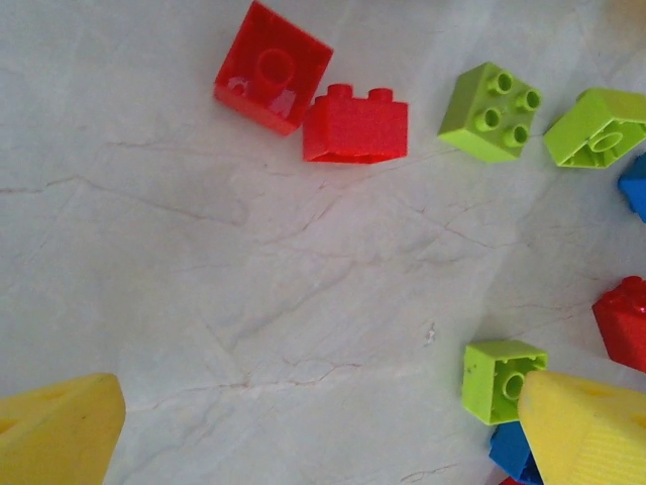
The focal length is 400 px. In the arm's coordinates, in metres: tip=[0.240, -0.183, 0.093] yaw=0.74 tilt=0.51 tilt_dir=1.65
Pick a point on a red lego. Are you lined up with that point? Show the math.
Red lego: pixel (273, 70)
Going straight down, the gripper lands at: (259, 319)
Error right in the image ≈ 0.001 m
Error up in the image ≈ 0.093 m
Image right, in the arm's axes = (cos(yaw), sin(yaw)) = (cos(0.74), sin(0.74)) = (0.738, 0.674)
Image up, in the arm's axes = (-sin(yaw), cos(yaw)) = (-0.674, 0.738)
Move = error right × image right + error up × image up = 0.001 × (0.738, 0.674) + 0.093 × (-0.674, 0.738) = (-0.062, 0.069) m
New position = tip + move = (0.240, -0.183) + (-0.062, 0.069) = (0.178, -0.114) m
Length of the move = √((-0.062)² + 0.069²) = 0.093 m
Lined up (within 0.02 m)? 0.093 ≥ 0.02, so no
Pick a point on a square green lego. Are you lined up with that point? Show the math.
Square green lego: pixel (492, 106)
Going straight down, the gripper lands at: (259, 319)
Error right in the image ≈ 0.095 m
Error up in the image ≈ 0.089 m
Image right, in the arm's axes = (cos(yaw), sin(yaw)) = (cos(0.74), sin(0.74)) = (0.738, 0.674)
Image up, in the arm's axes = (-sin(yaw), cos(yaw)) = (-0.674, 0.738)
Move = error right × image right + error up × image up = 0.095 × (0.738, 0.674) + 0.089 × (-0.674, 0.738) = (0.010, 0.130) m
New position = tip + move = (0.240, -0.183) + (0.010, 0.130) = (0.250, -0.053) m
Length of the move = √(0.010² + 0.130²) = 0.130 m
Lined up (within 0.02 m)? 0.130 ≥ 0.02, so no
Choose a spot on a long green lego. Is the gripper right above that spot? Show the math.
Long green lego: pixel (604, 125)
Going straight down, the gripper lands at: (259, 319)
Error right in the image ≈ 0.142 m
Error up in the image ≈ 0.081 m
Image right, in the arm's axes = (cos(yaw), sin(yaw)) = (cos(0.74), sin(0.74)) = (0.738, 0.674)
Image up, in the arm's axes = (-sin(yaw), cos(yaw)) = (-0.674, 0.738)
Move = error right × image right + error up × image up = 0.142 × (0.738, 0.674) + 0.081 × (-0.674, 0.738) = (0.050, 0.155) m
New position = tip + move = (0.240, -0.183) + (0.050, 0.155) = (0.290, -0.028) m
Length of the move = √(0.050² + 0.155²) = 0.163 m
Lined up (within 0.02 m)? 0.163 ≥ 0.02, so no
